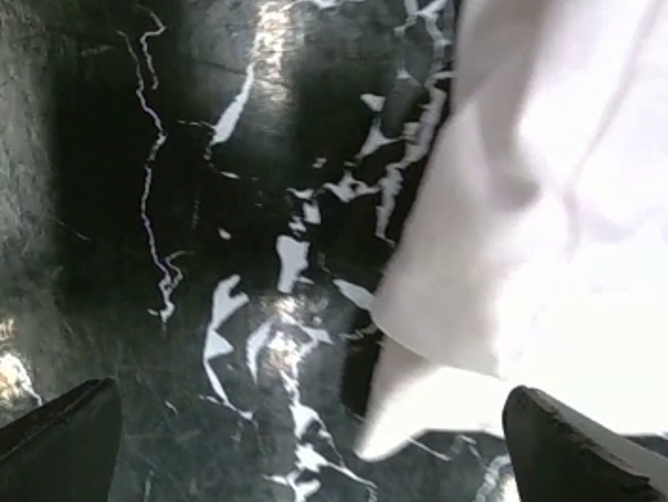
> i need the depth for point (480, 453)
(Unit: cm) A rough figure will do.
21 centimeters.
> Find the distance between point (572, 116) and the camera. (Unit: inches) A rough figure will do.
7 inches.
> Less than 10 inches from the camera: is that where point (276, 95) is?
Yes.
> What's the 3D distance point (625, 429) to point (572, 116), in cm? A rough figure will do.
10 centimeters.
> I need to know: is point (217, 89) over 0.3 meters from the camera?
No.
